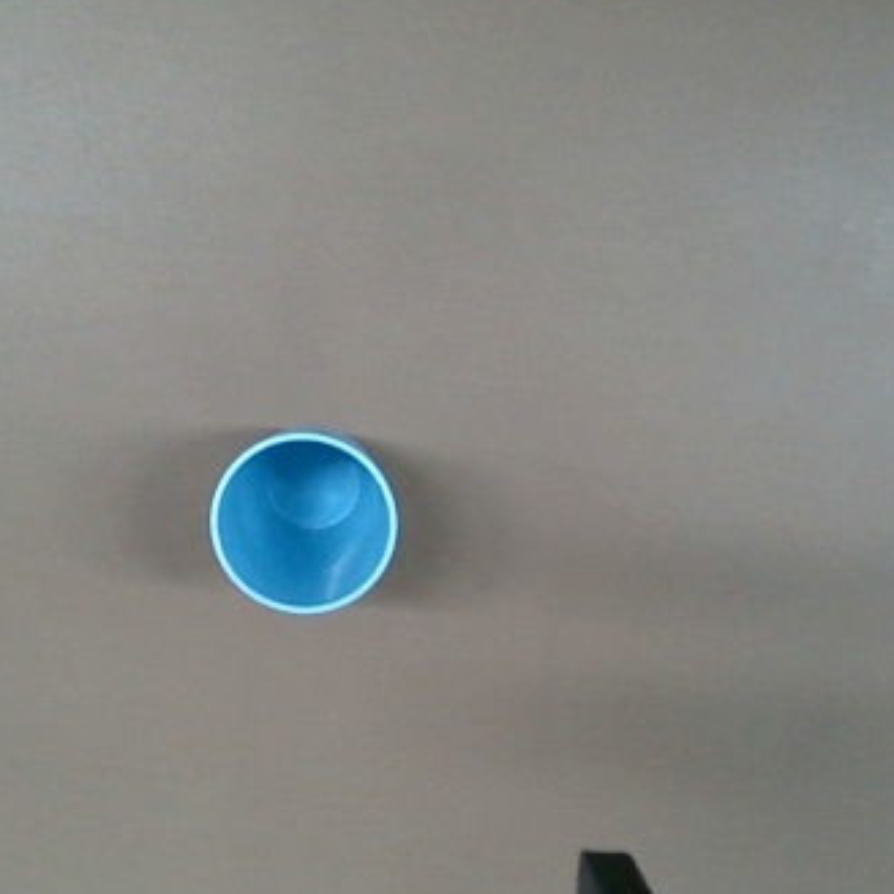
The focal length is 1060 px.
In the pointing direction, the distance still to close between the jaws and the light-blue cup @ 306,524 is 38.9 cm.
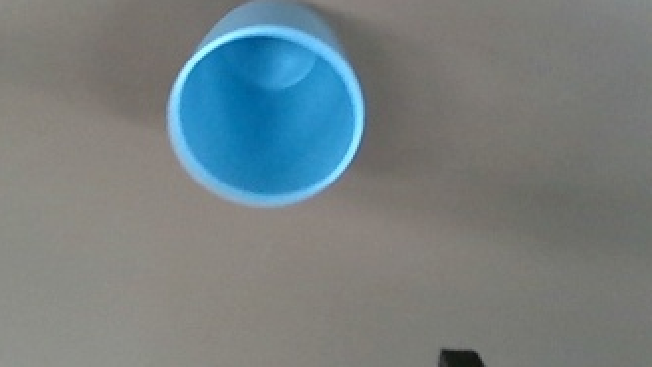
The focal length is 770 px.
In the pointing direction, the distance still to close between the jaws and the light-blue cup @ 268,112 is 24.1 cm.
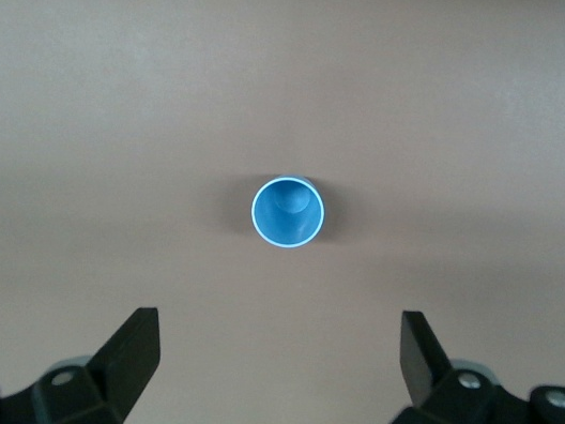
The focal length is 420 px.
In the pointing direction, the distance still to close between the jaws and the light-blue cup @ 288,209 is 39.1 cm.
